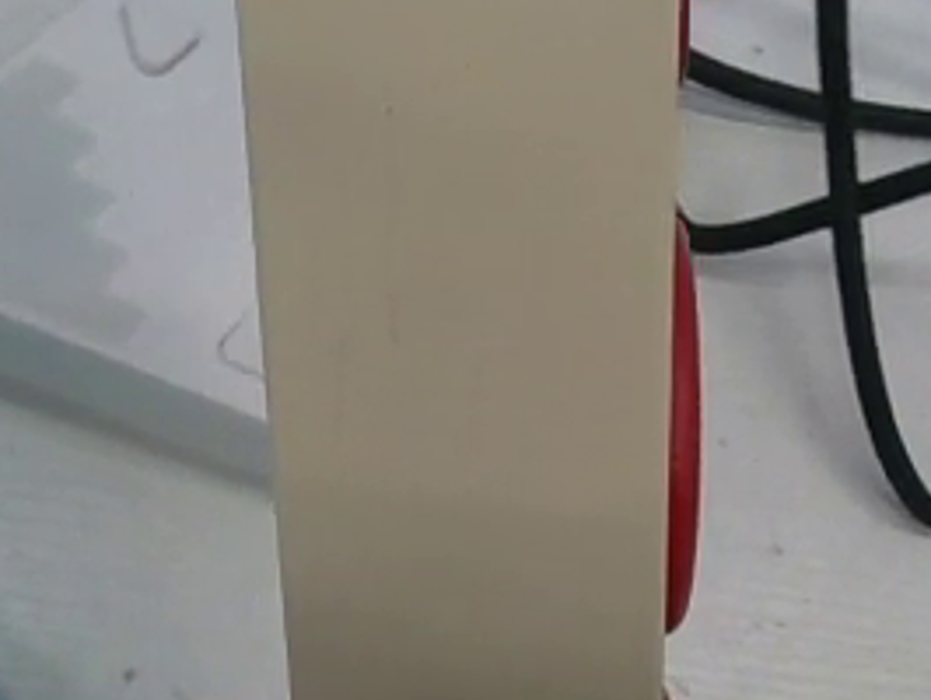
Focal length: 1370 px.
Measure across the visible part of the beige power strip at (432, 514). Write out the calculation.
Actual span ≈ 2.6 cm
Endpoints: (281, 514), (663, 514)
Span in pixels = 663 - 281 = 382 px
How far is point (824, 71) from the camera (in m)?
0.326
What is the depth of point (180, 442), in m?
0.279
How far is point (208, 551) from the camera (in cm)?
28.8
